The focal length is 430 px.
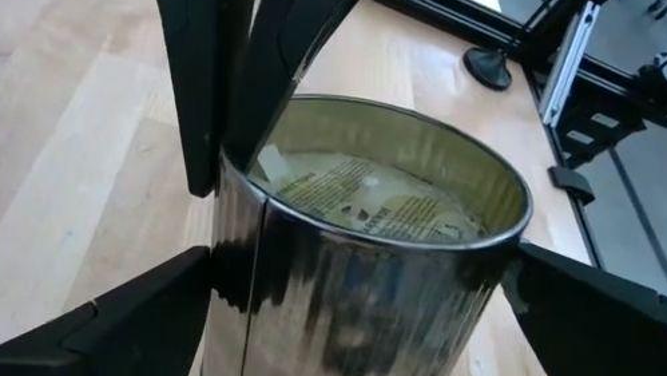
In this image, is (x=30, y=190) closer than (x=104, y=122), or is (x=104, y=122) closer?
(x=30, y=190)

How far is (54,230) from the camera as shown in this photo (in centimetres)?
23.6

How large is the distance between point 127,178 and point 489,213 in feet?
0.77

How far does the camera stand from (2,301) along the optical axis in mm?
208

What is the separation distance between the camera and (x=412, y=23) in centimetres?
54.4

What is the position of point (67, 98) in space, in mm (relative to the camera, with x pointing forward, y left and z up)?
(284, 182, 61)

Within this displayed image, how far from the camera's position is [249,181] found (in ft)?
0.27

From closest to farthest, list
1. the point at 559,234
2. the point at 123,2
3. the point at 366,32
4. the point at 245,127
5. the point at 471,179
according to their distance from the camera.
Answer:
the point at 245,127 < the point at 471,179 < the point at 123,2 < the point at 559,234 < the point at 366,32

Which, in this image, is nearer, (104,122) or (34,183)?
(34,183)

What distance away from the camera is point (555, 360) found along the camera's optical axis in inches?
3.52

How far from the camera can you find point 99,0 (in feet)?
1.13

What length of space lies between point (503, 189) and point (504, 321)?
264 mm

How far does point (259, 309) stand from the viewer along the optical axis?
0.296 feet

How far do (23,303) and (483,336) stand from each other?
296mm

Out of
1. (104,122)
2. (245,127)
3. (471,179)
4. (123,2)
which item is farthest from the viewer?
(123,2)

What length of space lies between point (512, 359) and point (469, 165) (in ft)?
0.84

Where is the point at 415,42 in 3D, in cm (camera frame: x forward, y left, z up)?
(52.0, -9.7, 17.5)

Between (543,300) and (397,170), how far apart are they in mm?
59

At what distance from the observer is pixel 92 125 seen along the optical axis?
0.926 feet

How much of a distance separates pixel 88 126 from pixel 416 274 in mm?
274

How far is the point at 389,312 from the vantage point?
0.08 m

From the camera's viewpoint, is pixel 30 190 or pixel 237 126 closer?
pixel 237 126

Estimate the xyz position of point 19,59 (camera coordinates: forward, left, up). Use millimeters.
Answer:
(285, 217, 89)
